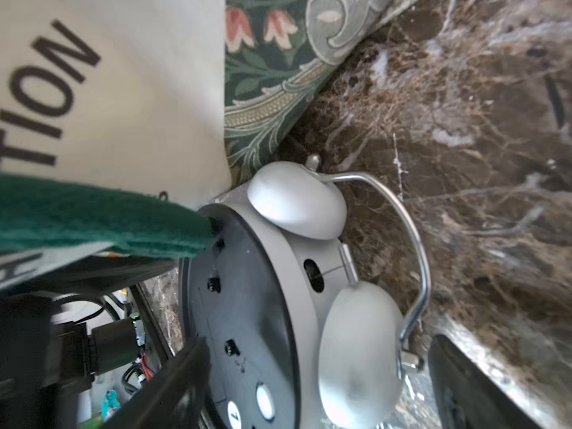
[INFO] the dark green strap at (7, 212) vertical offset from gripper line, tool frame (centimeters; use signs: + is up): 6
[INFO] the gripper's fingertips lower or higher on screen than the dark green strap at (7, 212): lower
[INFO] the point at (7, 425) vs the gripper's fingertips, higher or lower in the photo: lower
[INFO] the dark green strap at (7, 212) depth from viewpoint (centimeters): 6
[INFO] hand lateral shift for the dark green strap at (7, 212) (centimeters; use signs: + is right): -7
